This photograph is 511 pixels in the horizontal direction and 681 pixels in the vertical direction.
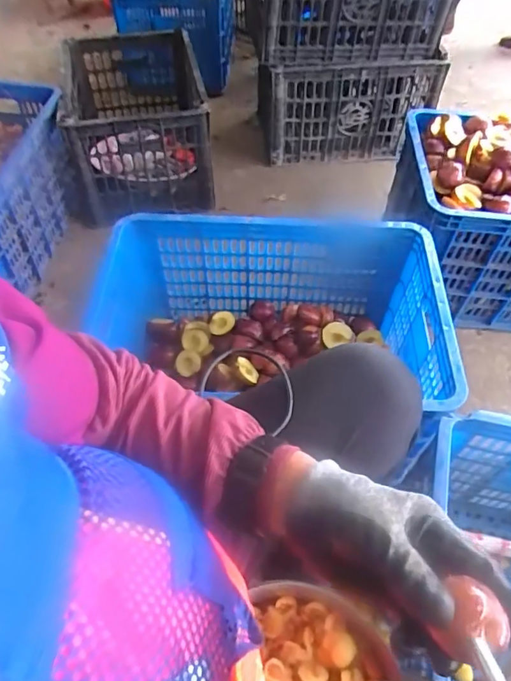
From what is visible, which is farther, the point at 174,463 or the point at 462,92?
the point at 462,92

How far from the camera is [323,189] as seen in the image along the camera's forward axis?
151.7 centimetres

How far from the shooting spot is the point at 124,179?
1.249 metres

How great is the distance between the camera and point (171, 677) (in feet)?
0.826

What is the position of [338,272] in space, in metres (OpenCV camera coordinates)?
(0.155, -0.128, 0.912)

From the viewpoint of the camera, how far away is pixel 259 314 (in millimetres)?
1005

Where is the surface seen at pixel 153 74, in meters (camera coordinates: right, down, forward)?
(-0.303, -0.795, 1.457)

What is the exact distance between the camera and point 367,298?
1011 mm

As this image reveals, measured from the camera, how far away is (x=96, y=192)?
1.198 meters

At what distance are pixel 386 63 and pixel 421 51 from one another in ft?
0.347

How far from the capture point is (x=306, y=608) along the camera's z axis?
1.897 ft

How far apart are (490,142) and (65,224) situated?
0.976 m

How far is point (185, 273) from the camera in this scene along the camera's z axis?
3.095 feet

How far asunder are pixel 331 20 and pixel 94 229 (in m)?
0.860

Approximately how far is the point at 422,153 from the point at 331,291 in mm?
324

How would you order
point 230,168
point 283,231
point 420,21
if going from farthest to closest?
point 230,168 → point 420,21 → point 283,231

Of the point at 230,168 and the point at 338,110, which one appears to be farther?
the point at 230,168

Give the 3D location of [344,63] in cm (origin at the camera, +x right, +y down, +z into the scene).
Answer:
(23.6, -73.7, 129.8)

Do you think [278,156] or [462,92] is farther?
[462,92]

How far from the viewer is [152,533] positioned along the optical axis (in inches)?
11.16

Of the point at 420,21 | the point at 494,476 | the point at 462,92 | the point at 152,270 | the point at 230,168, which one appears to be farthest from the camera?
the point at 462,92

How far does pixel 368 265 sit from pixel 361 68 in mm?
730

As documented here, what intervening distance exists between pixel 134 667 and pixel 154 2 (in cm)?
173.4
